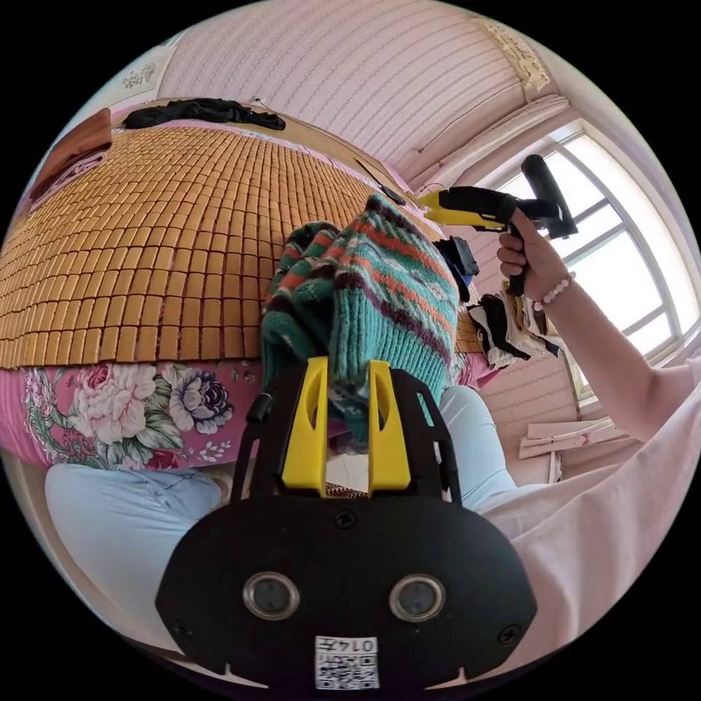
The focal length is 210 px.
Can you tell how far the point at x=304, y=463 is from the camera? Answer in a sentence.

Looking through the camera, the point at x=304, y=463 is about 6.6 centimeters away.

What's farther from the viewpoint: the point at x=493, y=439 or the point at x=315, y=464? Answer in a sentence.

Of the two, the point at x=493, y=439 and the point at x=315, y=464, the farther is the point at x=493, y=439.

Which one's nearer, the point at x=171, y=353 or the point at x=531, y=318? Answer in a sentence.

In the depth comparison of the point at x=171, y=353 and the point at x=531, y=318, the closer one is the point at x=171, y=353.

What is the depth value of the point at x=193, y=449? Answer in a sentence.

The point at x=193, y=449 has a depth from the camera of 15.0 centimeters.

